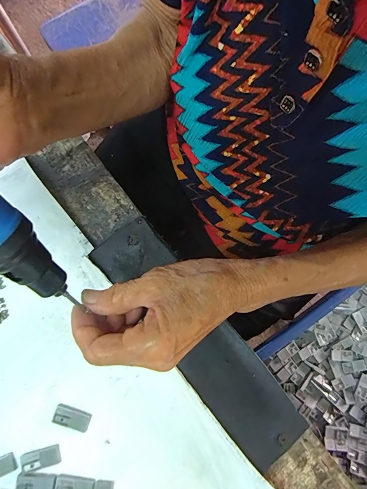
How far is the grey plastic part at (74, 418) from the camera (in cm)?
22.9
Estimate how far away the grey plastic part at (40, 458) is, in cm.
22.4
